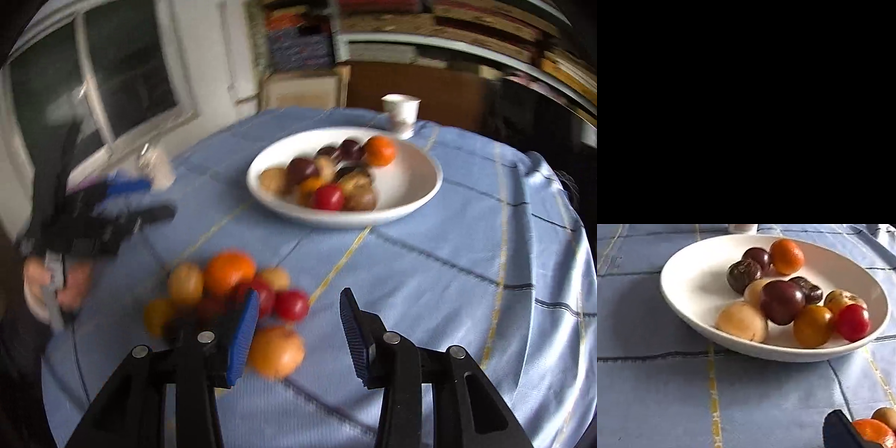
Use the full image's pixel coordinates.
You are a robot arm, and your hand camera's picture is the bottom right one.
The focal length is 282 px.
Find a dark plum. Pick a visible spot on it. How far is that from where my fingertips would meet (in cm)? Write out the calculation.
Where the fingertips would meet: at (707, 408), depth ≈ 13.1 cm
Dark plum: at (783, 302), depth ≈ 23.0 cm
Forward = object depth - fingertip depth = 23.0 - 13.1 = 9.9 cm
Right of the fingertips ≈ 6.4 cm
Down from the fingertips ≈ -6.3 cm
Distance = √(forward² + right² + down²) = √(9.9² + 6.4² + (-6.3)²) = 13.4 cm
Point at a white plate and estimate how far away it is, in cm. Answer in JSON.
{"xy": [694, 259], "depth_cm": 34.8}
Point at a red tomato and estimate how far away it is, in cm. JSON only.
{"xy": [853, 322], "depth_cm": 21.3}
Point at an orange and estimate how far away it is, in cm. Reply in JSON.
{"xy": [787, 256], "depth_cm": 33.1}
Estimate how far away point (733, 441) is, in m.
0.186
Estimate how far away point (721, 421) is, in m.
0.198
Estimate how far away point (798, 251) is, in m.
0.336
